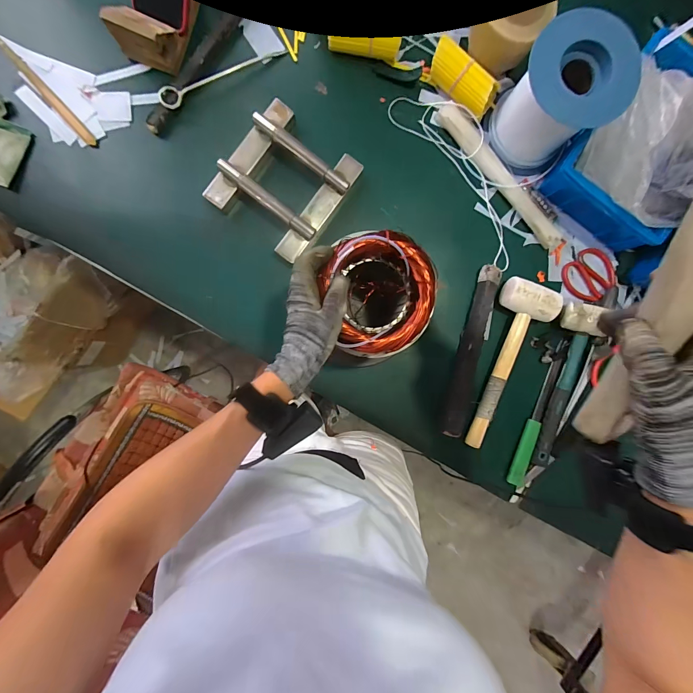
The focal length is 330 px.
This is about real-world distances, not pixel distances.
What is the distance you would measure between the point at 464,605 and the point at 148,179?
1.65 m

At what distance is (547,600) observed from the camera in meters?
1.38

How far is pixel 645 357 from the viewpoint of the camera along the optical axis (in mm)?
220

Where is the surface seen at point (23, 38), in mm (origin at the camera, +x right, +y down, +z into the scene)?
(-716, -682, 722)

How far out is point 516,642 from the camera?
1.25m

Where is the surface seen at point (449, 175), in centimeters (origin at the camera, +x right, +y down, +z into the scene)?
(17.8, -29.7, 56.6)

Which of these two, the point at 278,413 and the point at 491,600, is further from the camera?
the point at 491,600

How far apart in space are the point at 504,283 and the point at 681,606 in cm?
44.6

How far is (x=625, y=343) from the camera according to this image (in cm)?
23.1

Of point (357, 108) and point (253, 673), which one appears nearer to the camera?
point (253, 673)

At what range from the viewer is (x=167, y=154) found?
529 mm

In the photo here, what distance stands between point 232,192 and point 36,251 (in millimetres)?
858

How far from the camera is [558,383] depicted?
0.57 m

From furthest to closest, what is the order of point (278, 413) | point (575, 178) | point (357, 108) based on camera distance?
point (357, 108)
point (575, 178)
point (278, 413)

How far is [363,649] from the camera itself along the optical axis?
175mm

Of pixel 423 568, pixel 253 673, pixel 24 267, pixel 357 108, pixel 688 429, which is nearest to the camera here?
pixel 253 673

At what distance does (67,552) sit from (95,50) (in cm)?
116.0

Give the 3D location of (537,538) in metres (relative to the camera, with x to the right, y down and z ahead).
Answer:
(0.825, 0.828, 1.408)

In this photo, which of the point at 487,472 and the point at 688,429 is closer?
the point at 688,429

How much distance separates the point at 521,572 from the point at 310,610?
5.683ft

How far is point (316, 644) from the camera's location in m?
0.17

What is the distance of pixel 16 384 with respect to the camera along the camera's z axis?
844mm

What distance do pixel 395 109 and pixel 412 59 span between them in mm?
86
